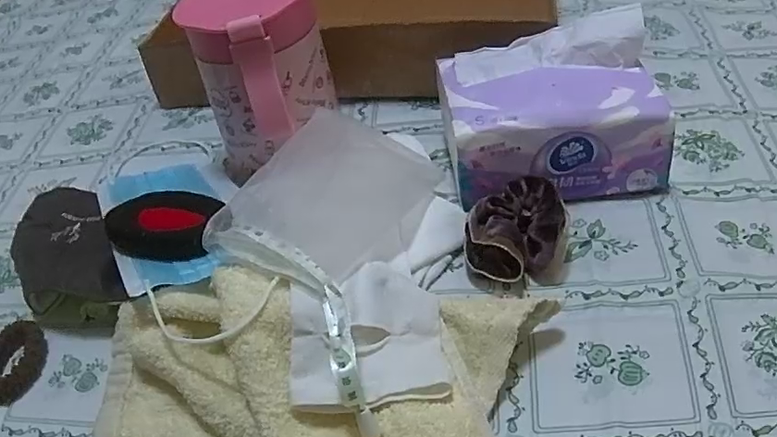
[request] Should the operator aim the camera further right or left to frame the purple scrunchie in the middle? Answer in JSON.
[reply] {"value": "right"}
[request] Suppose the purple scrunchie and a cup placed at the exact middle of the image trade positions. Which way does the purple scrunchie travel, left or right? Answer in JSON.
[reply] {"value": "left"}
